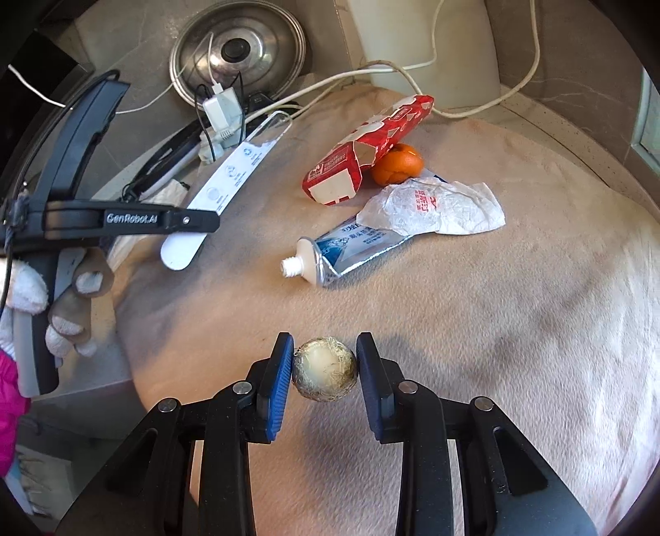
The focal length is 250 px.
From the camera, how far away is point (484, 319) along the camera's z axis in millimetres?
135

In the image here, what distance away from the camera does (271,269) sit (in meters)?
0.20

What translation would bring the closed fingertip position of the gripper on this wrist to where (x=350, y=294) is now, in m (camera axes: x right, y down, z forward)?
(0.016, -0.023, 0.043)

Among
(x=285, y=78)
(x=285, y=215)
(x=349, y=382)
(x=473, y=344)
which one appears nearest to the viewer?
(x=349, y=382)

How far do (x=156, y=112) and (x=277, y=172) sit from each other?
47.9cm

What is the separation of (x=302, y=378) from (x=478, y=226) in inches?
6.62

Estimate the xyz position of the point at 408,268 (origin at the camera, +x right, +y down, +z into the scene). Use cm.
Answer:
(5.8, -0.4, 17.3)

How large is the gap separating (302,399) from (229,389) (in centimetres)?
7.5

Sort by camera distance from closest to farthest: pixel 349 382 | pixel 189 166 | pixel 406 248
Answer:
pixel 349 382 < pixel 406 248 < pixel 189 166

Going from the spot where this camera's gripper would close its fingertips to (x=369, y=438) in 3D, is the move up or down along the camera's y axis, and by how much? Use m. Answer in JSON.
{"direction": "down", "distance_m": 0.050}

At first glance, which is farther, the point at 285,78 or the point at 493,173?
the point at 285,78

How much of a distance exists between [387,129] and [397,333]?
150 mm

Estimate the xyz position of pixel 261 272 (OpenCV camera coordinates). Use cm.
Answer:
(-5.2, -0.1, 19.9)

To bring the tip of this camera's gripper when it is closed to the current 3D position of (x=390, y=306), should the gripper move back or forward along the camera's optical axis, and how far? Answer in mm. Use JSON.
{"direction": "forward", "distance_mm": 30}

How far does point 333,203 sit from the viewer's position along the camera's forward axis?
21.7cm

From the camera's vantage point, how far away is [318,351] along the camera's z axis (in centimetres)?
10.7

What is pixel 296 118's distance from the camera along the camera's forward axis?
1.171 feet

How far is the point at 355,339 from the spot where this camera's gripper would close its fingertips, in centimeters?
2.9

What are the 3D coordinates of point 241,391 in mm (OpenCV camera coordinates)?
(-28, 38, 73)

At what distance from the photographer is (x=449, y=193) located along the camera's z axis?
0.623 feet

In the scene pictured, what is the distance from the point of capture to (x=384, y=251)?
0.17 m

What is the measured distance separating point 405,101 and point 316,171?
0.402 ft

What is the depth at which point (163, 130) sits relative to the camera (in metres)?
0.47

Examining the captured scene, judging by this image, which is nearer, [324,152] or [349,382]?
[349,382]

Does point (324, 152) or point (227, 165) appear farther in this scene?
point (324, 152)

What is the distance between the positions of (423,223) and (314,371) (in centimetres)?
13.2

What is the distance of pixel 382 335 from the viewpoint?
149mm
